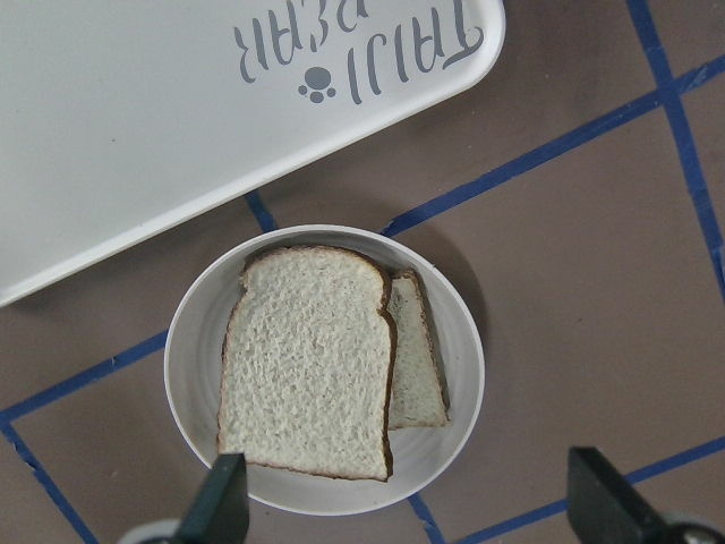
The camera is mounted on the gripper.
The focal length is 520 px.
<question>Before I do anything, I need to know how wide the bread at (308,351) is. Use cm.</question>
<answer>around 10.3cm</answer>
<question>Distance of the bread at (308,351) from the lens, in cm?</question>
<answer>around 31.1cm</answer>
